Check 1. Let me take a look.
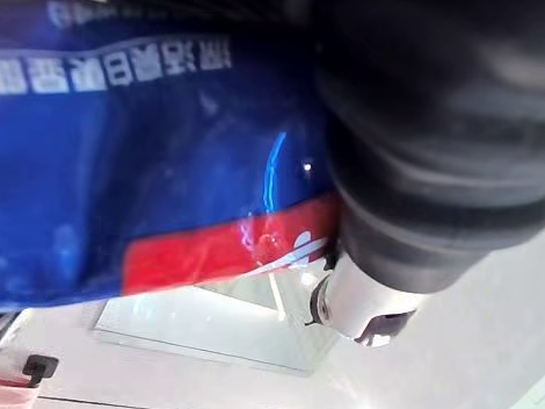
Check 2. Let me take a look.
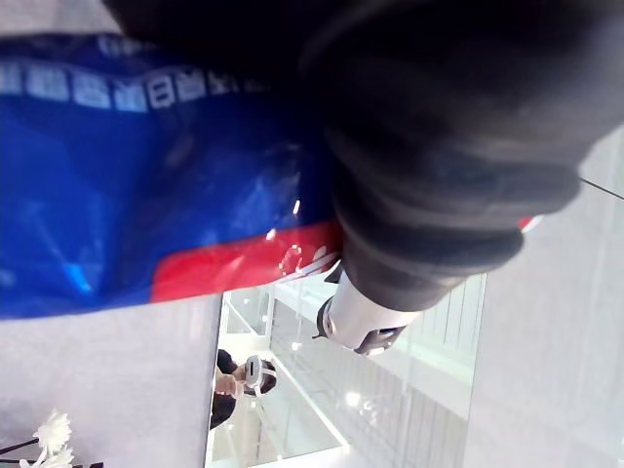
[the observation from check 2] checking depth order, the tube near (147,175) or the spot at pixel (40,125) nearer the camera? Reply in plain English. Should be the spot at pixel (40,125).
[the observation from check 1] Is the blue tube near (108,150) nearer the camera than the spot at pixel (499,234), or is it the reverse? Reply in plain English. The spot at pixel (499,234), I think.
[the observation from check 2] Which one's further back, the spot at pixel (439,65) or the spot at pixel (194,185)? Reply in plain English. The spot at pixel (194,185) is more distant.
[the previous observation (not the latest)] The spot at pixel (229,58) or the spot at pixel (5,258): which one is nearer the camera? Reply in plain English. It looks like the spot at pixel (229,58) is nearer.
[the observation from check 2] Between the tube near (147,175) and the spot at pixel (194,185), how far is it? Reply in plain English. Looks like 0.9 inches.
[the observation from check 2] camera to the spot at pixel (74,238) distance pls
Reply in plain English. 3.8 inches or so.
